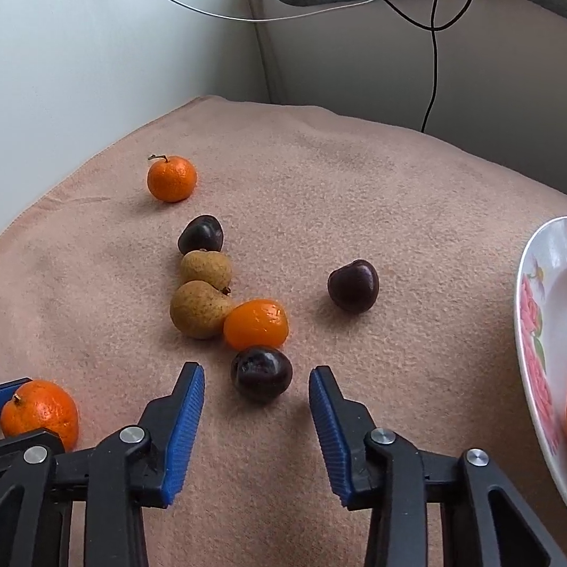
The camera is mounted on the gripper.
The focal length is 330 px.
> If a hook dragged the small orange fruit at 39,404 horizontally until it lined up with the picture's centre, would it move right or left?
A: left B: right
B: right
> If I tell you to grab whichever is farther left in the image, which do you take, the dark plum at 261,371 or the small orange fruit at 39,404?
A: the dark plum B: the small orange fruit
B: the small orange fruit
